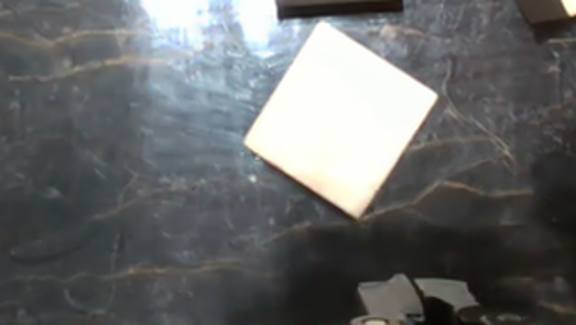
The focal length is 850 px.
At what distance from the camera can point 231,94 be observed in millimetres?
405

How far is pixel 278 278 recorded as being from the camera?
413mm

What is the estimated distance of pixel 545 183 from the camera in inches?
16.16

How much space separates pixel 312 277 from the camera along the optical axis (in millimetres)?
413

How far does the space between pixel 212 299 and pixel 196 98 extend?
0.319 ft

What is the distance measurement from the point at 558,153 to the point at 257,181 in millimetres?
144

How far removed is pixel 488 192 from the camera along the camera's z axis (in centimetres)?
41.0

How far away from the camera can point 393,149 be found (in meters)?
0.348

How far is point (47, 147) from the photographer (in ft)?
1.334

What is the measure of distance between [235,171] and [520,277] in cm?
14.5

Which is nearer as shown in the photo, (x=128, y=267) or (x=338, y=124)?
(x=338, y=124)

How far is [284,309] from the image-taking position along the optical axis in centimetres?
41.4

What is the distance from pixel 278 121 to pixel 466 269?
0.129 metres

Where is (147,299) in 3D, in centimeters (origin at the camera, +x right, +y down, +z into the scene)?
(-6.8, 6.6, 41.3)

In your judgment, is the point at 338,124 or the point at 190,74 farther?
the point at 190,74

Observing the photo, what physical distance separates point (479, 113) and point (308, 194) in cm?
9.0

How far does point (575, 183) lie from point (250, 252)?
15.8cm

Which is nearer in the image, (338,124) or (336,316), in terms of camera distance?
(338,124)

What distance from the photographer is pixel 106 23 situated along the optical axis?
40.2 cm

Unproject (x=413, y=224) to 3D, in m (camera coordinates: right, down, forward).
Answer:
(0.060, 0.030, 0.411)

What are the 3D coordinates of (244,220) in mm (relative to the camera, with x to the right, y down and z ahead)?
(-21, 28, 410)
